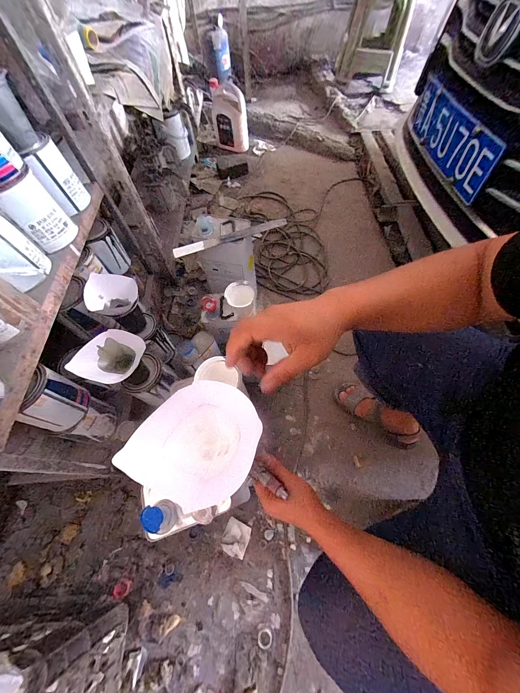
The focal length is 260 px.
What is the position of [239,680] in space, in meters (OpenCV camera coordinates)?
(-0.043, 0.690, 0.527)

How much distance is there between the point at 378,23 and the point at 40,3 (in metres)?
2.371

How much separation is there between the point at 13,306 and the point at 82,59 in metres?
0.637

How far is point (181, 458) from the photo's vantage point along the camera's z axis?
267mm

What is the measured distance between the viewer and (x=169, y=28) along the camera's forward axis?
111.3 cm

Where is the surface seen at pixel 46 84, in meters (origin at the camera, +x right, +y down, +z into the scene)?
(-0.431, -0.531, 0.517)

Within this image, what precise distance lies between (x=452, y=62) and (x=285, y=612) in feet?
4.715

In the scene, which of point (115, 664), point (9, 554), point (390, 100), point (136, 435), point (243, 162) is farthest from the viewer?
point (390, 100)

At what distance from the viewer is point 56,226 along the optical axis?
20.21 inches

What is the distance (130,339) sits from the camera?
526mm

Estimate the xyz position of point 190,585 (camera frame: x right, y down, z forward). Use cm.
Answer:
(-16.8, 57.9, 61.8)

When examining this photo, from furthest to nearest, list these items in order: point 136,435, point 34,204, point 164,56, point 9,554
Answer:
point 164,56 > point 9,554 > point 34,204 > point 136,435

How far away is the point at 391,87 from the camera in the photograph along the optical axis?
6.167 ft

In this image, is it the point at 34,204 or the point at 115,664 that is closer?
the point at 34,204

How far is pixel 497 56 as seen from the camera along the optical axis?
55.8 cm

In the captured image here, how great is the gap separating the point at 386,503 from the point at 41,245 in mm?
986

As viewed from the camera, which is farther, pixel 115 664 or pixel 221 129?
pixel 221 129

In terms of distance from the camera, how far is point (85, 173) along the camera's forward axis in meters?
0.645

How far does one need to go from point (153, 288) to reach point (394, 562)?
99.3 cm

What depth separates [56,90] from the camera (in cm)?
52.9

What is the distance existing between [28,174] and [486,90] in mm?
986

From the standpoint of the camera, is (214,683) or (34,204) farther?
(214,683)

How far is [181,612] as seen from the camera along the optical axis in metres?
0.595
